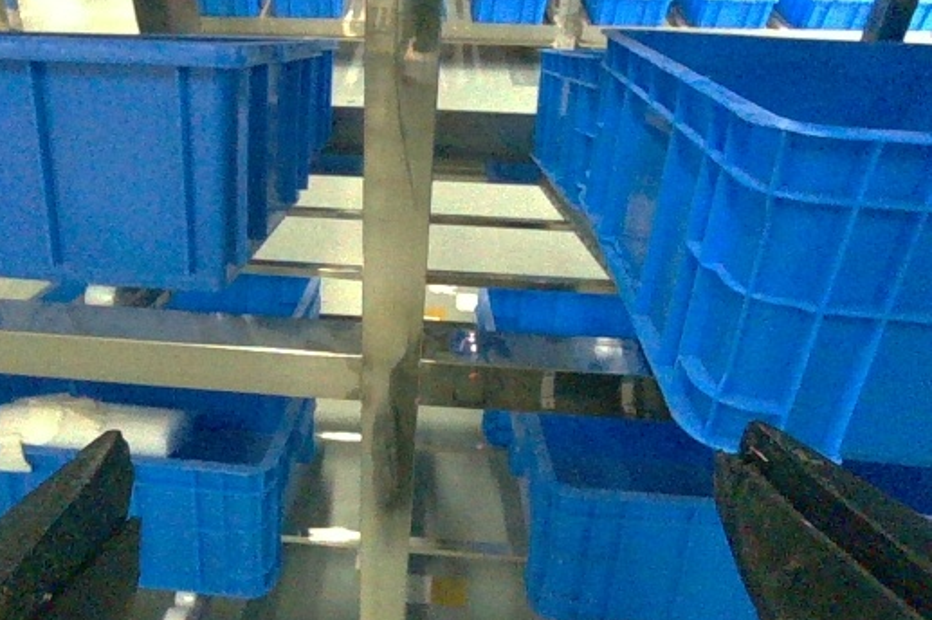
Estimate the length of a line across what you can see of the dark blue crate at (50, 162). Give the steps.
True size ≈ 17.3 cm
Opposite edges: (47, 278), (55, 35)
Size in pixels = √((55 − 47)² + (278 − 35)²) = 243 px
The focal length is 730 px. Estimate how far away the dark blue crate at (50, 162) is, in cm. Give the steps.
Distance from the camera = focal length × true size ÷ size in pixels = 730 × 17.3 ÷ 243 = 52.0 cm
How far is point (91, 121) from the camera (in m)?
0.485
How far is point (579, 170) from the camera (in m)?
0.787
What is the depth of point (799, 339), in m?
0.335
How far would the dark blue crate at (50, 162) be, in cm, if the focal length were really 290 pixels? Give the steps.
Distance from the camera = focal length × true size ÷ size in pixels = 290 × 17.3 ÷ 243 = 20.6 cm
